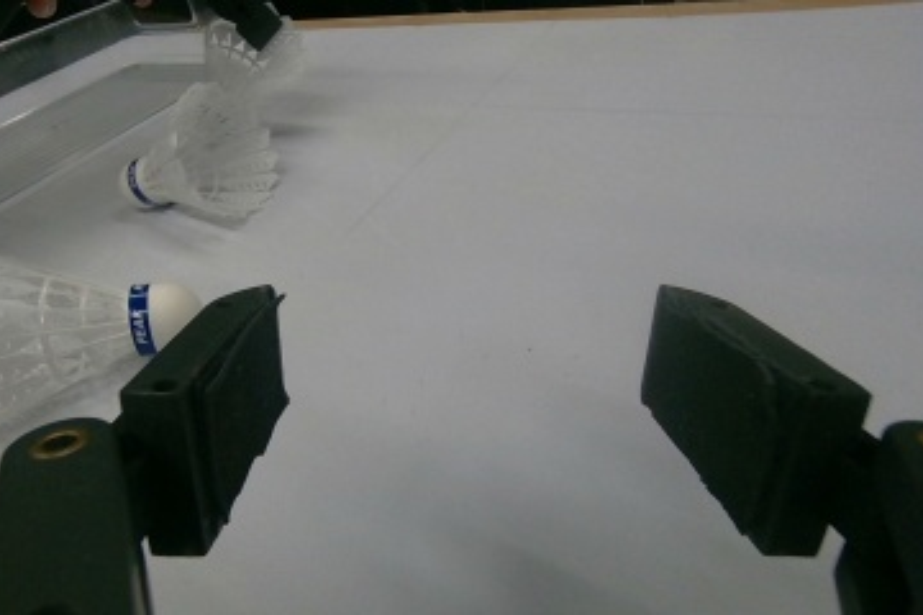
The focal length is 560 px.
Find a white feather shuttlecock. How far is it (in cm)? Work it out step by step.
Location: (242, 67)
Opposite edges: (206, 53), (303, 53)
Size in pixels = 303 - 206 = 97 px
Real size ≈ 5.9 cm
Depth = focal length × real size / size in pixels = 560 × 5.9 / 97 = 34.1 cm
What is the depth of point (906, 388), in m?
0.143
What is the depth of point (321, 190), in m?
0.276
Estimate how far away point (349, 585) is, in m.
0.129
